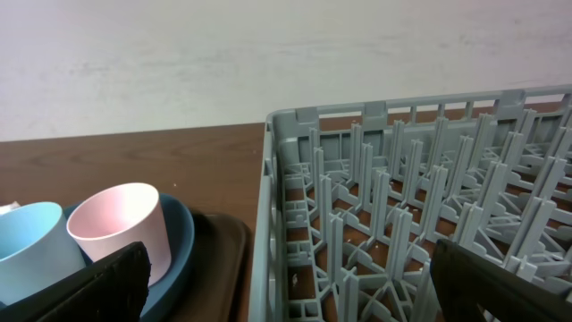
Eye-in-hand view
how far the light-blue cup from gripper fingers

approx. 24.1 cm

